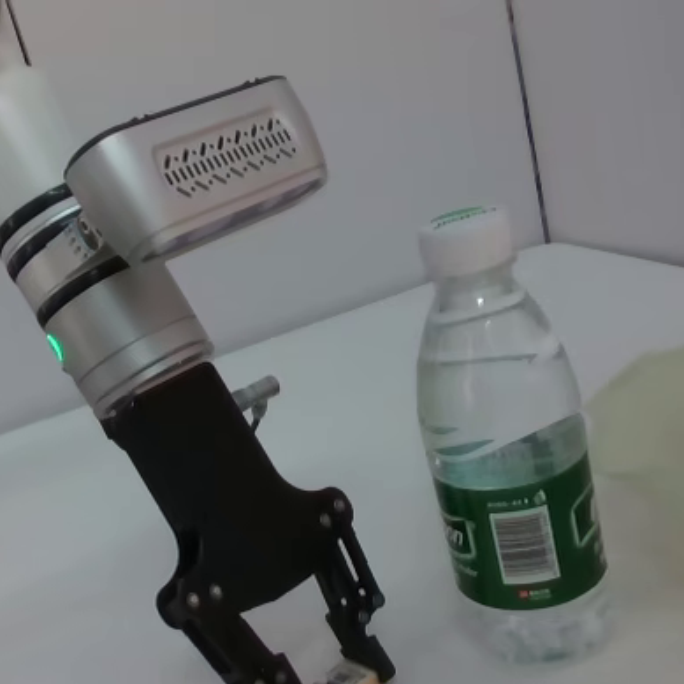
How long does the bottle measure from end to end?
Roughly 180 millimetres.

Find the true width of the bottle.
Roughly 58 millimetres.

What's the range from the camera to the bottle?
Roughly 391 millimetres.

